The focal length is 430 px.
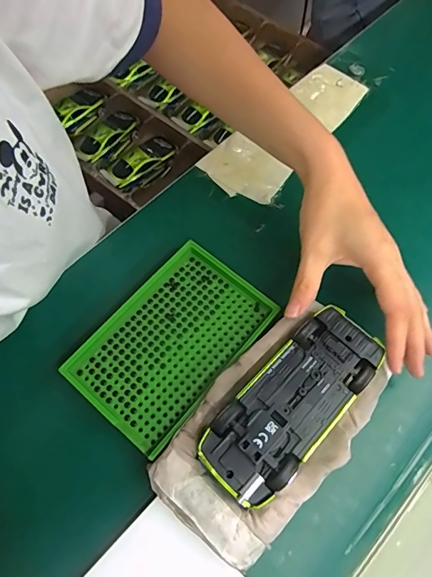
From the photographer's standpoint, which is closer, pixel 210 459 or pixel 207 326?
pixel 210 459

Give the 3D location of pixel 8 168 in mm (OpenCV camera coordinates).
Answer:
(-104, -61, 214)

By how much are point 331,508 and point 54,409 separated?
0.20m

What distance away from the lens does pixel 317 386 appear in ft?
0.86

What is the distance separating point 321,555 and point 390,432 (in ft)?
0.30

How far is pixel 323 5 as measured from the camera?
0.83 meters

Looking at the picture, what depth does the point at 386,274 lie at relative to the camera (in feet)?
0.88

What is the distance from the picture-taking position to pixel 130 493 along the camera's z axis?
27.3 cm

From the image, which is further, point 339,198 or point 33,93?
point 339,198

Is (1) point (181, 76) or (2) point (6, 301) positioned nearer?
(2) point (6, 301)

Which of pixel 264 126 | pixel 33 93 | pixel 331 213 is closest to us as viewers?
pixel 33 93

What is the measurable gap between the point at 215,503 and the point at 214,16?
0.34 meters

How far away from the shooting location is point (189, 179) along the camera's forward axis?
39.4 centimetres

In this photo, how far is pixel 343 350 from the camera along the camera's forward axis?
27.3 cm

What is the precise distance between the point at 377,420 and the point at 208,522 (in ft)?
0.45

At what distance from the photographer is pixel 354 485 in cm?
28.7

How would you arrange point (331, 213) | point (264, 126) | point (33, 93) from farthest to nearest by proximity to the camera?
point (264, 126) → point (331, 213) → point (33, 93)

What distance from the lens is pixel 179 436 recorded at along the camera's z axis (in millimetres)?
267

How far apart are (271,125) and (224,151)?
0.10 m

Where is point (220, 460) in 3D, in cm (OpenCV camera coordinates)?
(0.3, 10.0, 24.7)

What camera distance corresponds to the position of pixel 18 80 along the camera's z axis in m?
0.23

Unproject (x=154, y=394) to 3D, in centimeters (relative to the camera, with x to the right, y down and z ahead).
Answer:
(-4.3, 7.4, 29.8)

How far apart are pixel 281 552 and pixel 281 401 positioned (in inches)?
3.93
